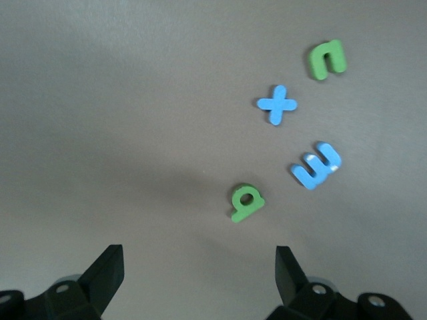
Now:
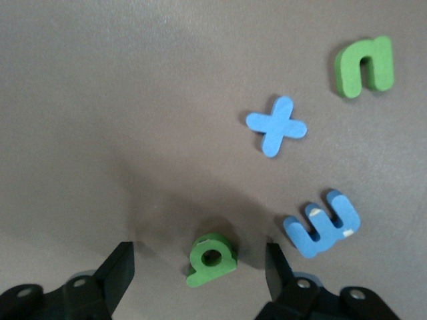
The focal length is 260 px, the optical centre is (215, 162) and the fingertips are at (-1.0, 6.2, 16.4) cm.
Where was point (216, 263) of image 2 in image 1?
[250, 202]
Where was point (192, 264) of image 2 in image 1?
[234, 206]
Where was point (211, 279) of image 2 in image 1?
[248, 214]
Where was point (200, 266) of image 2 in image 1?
[239, 206]
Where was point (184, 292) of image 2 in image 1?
[230, 226]
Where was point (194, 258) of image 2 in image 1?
[235, 201]
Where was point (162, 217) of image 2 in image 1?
[209, 178]
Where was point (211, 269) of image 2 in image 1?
[247, 207]
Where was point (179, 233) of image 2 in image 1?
[221, 187]
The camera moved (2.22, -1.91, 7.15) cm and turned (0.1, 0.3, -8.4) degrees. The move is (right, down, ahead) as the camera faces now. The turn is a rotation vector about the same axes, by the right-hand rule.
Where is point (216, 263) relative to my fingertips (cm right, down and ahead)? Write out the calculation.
In image 1: (250, 202)
Lens distortion: small
Corrected for the turn = (250, 202) rotated by (-0.1, -0.3, 8.4) degrees = (242, 207)
Parallax in y = 207 - 263 = -56 px
Pixels from centre = 207 - 162 = 45 px
Depth = (focal length · move down - pixels from centre · move ahead) / parallax = (260 · (-1.91) - 45 · 7.15) / (-56) = (-496.6 - 321.75) / (-56) = -818.35 / (-56) = 14.6 cm
Right of the camera = (x - centre x) · depth / focal length = (216 - 215) · 14.6 / 260 = 0.1 cm
Down from the camera = (y - centre y) · depth / focal length = (263 - 162) · 14.6 / 260 = 5.7 cm
Offset = (right, down, depth) - fingertips = (0.1, 5.7, 14.6) - (-1.0, 6.2, 16.4) = (1.1, -0.5, -1.8) cm
Would closing now pinch that exact spot? yes
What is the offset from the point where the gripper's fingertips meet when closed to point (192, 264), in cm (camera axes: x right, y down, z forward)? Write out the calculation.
In image 1: (234, 206)
Lens distortion: small
Corrected for the turn = (234, 206) rotated by (-0.1, -0.3, 8.4) degrees = (226, 209)
Parallax in y = 209 - 264 = -55 px
Pixels from centre = 209 - 162 = 47 px
Depth = (focal length · move down - pixels from centre · move ahead) / parallax = (260 · (-1.91) - 47 · 7.15) / (-55) = (-496.6 - 336.05) / (-55) = -832.65 / (-55) = 15.1 cm
Right of the camera = (x - centre x) · depth / focal length = (192 - 215) · 15.1 / 260 = -1.3 cm
Down from the camera = (y - centre y) · depth / focal length = (264 - 162) · 15.1 / 260 = 5.9 cm
Offset = (right, down, depth) - fingertips = (-1.3, 5.9, 15.1) - (-1.0, 6.2, 16.4) = (-0.3, -0.3, -1.3) cm
Would closing now pinch that exact spot? yes
